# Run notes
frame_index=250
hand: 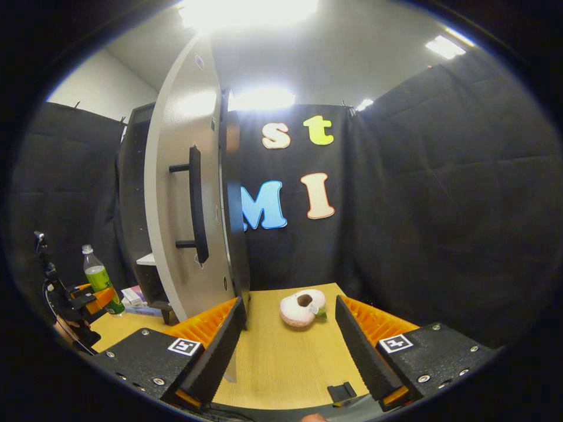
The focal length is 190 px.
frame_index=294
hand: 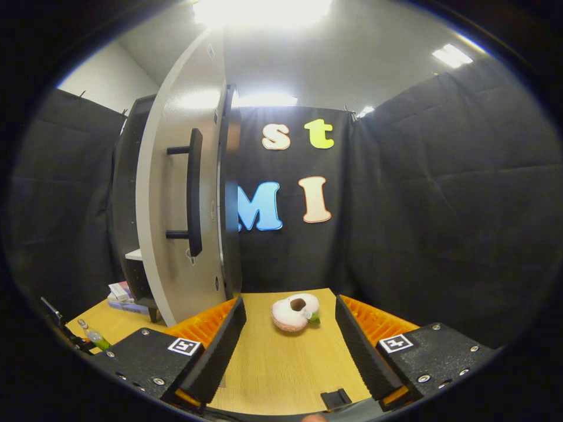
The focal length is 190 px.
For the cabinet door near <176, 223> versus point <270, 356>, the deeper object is point <270, 356>.
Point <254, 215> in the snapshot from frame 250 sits 1000 millimetres from the camera.
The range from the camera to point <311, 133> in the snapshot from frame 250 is 1036 millimetres.
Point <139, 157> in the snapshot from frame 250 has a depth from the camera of 575 millimetres.
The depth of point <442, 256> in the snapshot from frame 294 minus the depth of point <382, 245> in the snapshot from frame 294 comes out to -288 millimetres.
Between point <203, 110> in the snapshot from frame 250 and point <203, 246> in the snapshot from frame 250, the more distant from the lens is point <203, 110> in the snapshot from frame 250.
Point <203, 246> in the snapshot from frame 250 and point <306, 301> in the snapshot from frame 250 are 541 millimetres apart.
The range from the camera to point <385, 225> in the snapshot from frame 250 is 769 millimetres.
